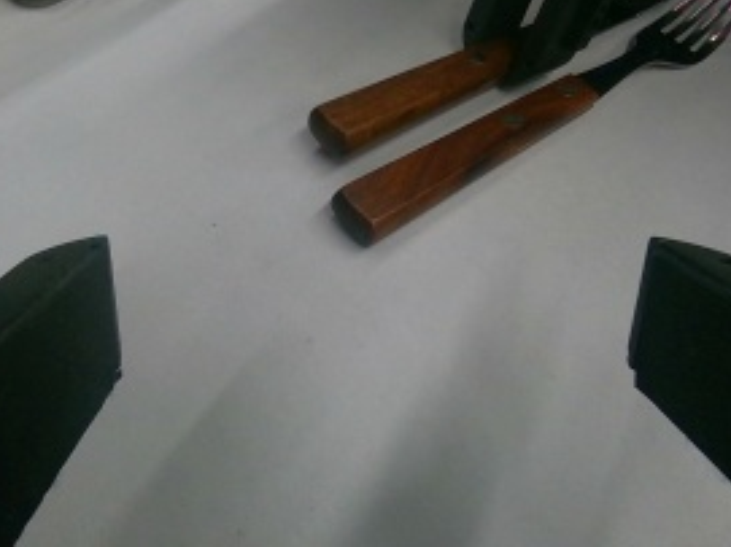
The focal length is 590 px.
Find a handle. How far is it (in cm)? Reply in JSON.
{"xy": [405, 187], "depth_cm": 15.8}
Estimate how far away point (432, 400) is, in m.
0.131
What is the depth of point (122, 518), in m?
0.111
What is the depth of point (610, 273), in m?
0.158
